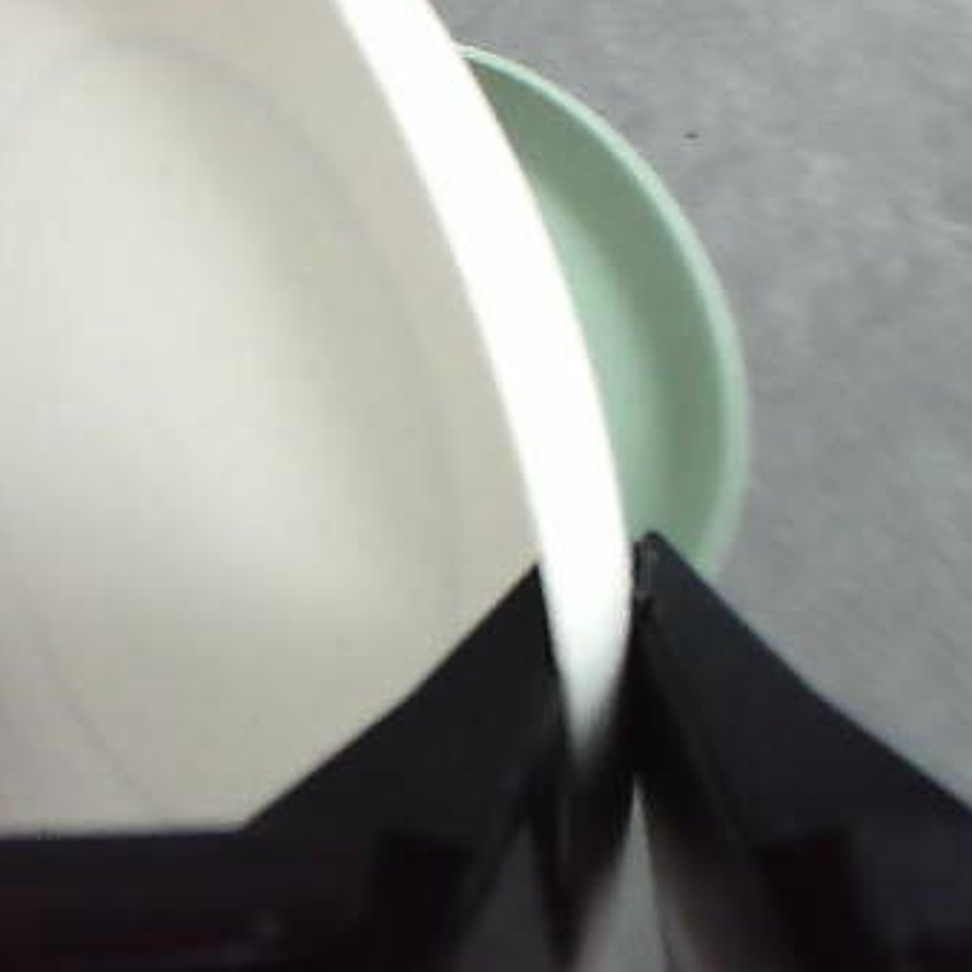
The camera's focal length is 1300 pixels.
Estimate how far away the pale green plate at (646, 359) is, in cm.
35.1
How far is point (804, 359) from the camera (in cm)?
54.4
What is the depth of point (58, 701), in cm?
21.3
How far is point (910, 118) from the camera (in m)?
0.657
